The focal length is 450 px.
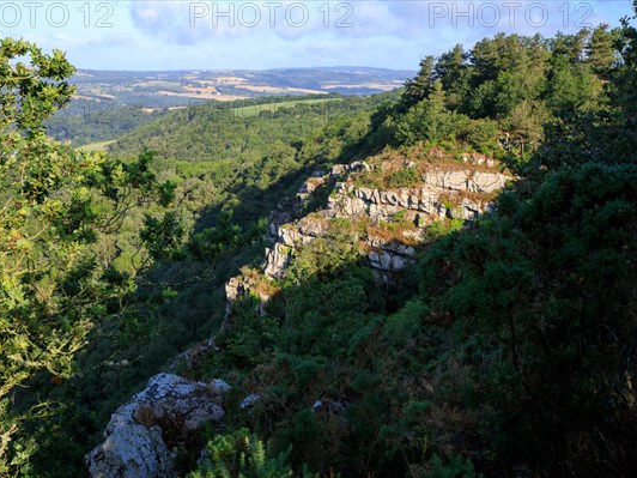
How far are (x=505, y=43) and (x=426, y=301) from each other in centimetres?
3130

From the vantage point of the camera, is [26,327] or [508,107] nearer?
[26,327]

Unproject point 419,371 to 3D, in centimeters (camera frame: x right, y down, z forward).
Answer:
(243, 320, 1084)

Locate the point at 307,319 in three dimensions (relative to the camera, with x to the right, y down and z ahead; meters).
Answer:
(-0.58, 4.04, 22.54)

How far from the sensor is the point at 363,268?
27835 mm

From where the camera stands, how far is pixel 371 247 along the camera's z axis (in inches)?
1145

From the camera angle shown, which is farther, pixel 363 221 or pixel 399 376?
pixel 363 221

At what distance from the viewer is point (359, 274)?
27.5m

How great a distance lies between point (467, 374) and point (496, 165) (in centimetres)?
2512

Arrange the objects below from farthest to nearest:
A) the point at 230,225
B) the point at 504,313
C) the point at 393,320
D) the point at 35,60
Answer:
the point at 393,320, the point at 230,225, the point at 35,60, the point at 504,313

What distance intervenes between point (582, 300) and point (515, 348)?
2.66 feet

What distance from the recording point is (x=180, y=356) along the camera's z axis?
1086 inches

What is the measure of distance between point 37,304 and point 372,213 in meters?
25.1

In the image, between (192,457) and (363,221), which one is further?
(363,221)

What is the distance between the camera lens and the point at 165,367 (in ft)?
87.8

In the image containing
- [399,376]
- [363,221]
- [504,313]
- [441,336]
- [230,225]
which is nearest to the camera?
[504,313]

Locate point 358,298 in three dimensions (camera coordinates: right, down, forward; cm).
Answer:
(214, 320, 2394)

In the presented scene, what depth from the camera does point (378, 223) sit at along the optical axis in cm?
3007

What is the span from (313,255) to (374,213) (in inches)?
210

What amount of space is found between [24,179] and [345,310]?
18.1 metres

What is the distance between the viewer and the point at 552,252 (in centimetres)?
459

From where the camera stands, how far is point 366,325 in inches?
757

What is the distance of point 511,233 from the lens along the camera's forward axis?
474 cm
